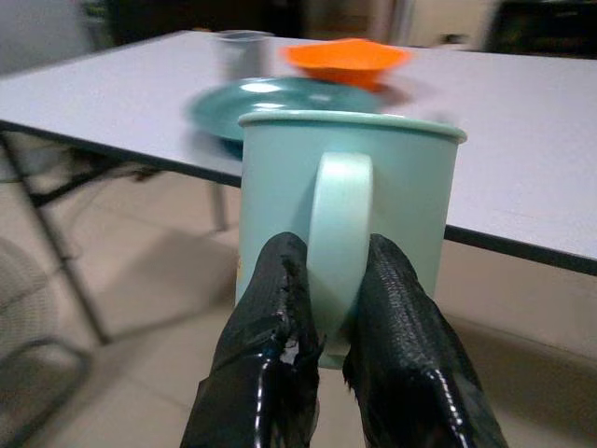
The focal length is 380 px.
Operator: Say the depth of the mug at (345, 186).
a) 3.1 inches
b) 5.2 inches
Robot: a
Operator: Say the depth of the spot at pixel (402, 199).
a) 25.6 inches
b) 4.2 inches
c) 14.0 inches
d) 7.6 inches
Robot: b
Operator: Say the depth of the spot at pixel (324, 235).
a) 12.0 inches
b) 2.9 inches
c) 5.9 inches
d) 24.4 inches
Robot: b
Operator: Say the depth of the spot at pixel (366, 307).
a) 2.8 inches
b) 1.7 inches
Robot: a
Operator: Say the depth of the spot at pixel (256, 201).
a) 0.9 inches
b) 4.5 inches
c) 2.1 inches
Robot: b
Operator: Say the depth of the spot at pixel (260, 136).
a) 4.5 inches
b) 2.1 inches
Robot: a
